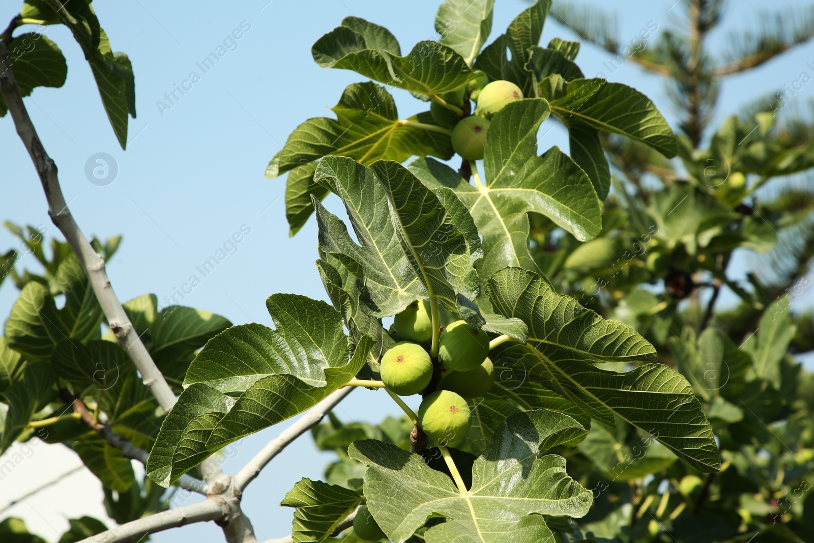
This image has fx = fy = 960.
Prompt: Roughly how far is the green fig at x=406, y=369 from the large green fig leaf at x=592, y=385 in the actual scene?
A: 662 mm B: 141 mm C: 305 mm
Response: B

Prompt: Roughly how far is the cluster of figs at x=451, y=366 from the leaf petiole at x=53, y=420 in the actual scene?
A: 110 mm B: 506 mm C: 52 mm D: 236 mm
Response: B

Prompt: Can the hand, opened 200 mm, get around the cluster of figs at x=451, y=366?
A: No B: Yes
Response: B

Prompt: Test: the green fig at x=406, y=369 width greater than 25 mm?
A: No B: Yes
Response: B

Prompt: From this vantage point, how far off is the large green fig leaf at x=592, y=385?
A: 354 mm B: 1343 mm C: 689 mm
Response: C

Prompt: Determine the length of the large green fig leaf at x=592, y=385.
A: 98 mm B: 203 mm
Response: B

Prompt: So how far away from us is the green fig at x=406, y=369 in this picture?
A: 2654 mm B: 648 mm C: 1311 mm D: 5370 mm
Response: B

